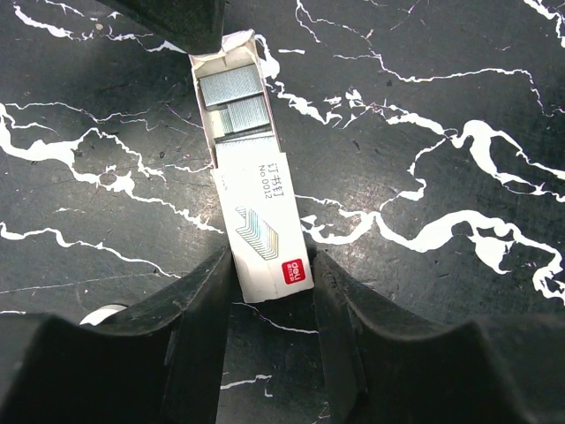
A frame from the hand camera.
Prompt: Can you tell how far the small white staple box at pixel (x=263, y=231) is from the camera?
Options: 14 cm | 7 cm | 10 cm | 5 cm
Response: 14 cm

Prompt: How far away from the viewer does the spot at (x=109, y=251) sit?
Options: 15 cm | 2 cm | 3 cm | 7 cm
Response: 15 cm

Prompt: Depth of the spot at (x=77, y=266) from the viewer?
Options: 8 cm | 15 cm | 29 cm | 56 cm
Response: 15 cm

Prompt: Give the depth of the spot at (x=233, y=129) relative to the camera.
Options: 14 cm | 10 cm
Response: 14 cm

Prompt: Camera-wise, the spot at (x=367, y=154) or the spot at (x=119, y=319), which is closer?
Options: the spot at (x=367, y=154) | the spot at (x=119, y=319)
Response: the spot at (x=119, y=319)

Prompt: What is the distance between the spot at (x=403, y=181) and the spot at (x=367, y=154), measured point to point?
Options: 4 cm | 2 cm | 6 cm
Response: 2 cm

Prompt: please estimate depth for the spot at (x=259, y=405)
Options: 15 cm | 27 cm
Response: 15 cm

